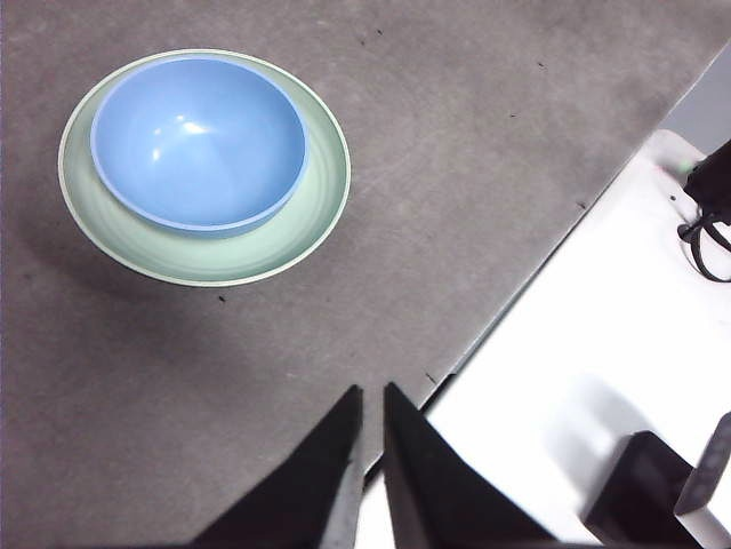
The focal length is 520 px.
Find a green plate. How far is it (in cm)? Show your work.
Pixel: (310, 219)
Endpoints: (58, 168), (350, 168)
Apparent size = 350 - 58 = 292 px
Physical size: about 19.8 cm
Distance = focal length * physical size / apparent size = 520 * 19.8 / 292 = 35.3 cm
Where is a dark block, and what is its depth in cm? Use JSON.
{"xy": [640, 498], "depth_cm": 37.3}
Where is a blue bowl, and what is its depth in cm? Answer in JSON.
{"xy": [197, 142], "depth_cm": 40.9}
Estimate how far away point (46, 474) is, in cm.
30.2
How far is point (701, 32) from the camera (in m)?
0.609
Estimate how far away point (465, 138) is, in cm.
46.8
